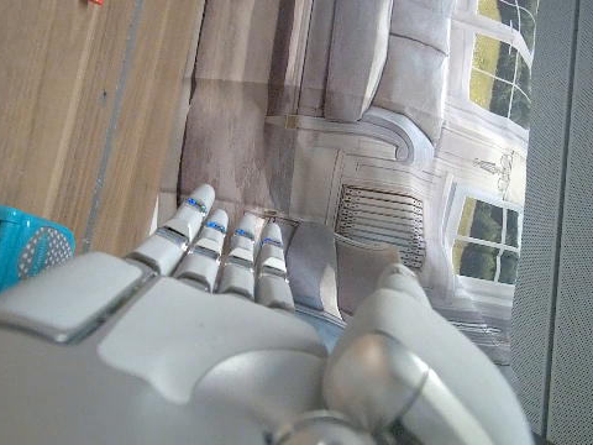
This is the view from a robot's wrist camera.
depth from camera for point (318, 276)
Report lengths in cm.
approx. 60.5cm
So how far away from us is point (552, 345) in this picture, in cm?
approx. 116.1cm
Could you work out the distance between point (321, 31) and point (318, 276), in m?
approx. 0.475m
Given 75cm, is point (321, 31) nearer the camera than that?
yes
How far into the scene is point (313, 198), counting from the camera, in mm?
approx. 592mm
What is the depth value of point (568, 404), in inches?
approx. 42.7in
